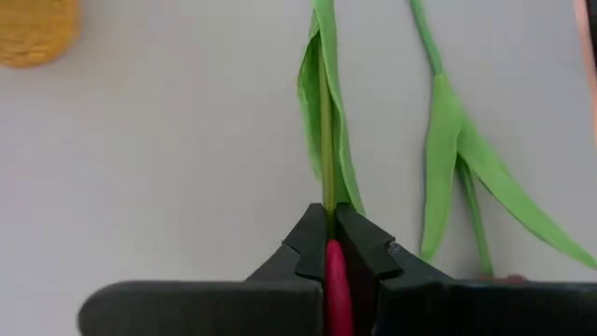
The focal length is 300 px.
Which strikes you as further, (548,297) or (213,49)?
(213,49)

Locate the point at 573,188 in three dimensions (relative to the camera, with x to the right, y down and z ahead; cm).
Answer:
(15.5, 1.0, 17.1)

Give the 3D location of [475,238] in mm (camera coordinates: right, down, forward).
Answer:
(96, 37, 165)

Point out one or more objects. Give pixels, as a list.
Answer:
- stem [326, 190]

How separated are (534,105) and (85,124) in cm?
25.3

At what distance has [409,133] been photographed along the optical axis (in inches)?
6.65

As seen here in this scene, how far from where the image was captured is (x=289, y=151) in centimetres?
16.6

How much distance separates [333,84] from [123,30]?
0.451 feet

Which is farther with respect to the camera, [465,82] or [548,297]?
[465,82]

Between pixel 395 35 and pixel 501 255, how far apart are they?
137 millimetres

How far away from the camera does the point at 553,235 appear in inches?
5.33

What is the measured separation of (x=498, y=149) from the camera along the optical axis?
6.70 inches

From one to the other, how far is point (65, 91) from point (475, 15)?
23.6 centimetres

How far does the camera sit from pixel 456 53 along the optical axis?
0.569 feet

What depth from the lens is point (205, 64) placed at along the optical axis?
0.549 feet

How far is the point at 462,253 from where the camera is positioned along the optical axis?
0.165m

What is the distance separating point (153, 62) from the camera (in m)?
0.166
